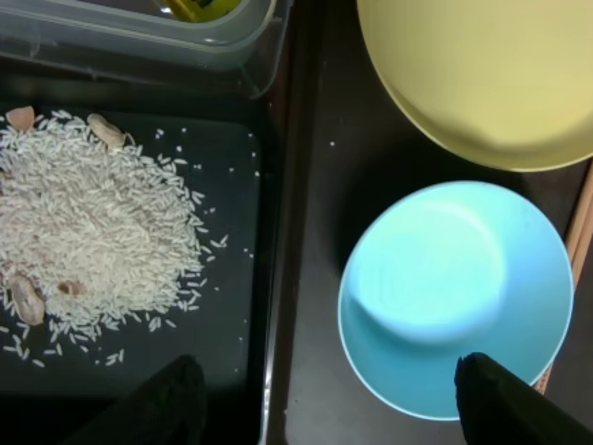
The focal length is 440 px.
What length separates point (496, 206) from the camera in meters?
0.222

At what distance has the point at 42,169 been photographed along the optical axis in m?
0.233

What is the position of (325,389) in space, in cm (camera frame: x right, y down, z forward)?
(1.7, 9.8, 26.0)

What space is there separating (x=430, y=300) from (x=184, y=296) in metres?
0.140

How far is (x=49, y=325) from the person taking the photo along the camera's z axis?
24.6 centimetres

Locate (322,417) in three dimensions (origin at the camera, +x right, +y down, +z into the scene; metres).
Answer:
(0.016, 0.115, 0.262)

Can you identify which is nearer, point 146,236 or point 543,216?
point 543,216

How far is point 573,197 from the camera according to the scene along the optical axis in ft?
0.832

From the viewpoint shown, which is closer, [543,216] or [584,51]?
[543,216]

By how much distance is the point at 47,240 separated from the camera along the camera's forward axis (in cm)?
23.7

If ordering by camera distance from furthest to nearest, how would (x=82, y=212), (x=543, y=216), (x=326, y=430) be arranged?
(x=326, y=430) > (x=82, y=212) > (x=543, y=216)

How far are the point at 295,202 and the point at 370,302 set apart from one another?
0.234ft

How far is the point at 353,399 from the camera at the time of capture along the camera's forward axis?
0.859 feet

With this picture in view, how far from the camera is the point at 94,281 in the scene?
241 mm

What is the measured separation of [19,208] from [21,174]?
1.7cm

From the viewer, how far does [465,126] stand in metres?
0.242

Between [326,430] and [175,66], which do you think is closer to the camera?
[175,66]

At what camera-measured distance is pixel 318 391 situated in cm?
26.0

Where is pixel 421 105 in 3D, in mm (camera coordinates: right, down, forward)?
(69, -64, 239)

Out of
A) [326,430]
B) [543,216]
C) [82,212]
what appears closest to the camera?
[543,216]

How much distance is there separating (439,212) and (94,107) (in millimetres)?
191
